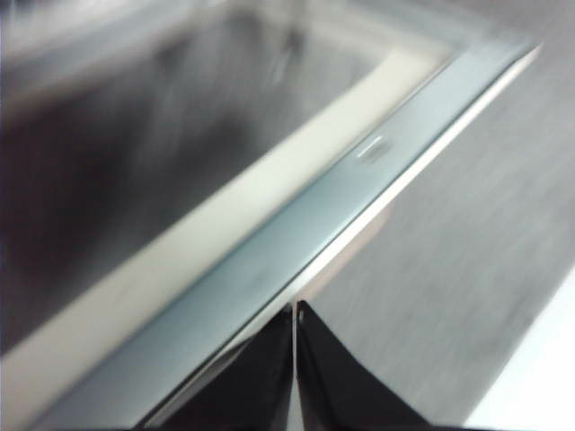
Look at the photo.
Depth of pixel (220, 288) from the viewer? 119mm
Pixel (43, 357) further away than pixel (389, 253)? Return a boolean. False
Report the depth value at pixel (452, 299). 273mm
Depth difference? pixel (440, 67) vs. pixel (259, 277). 54mm
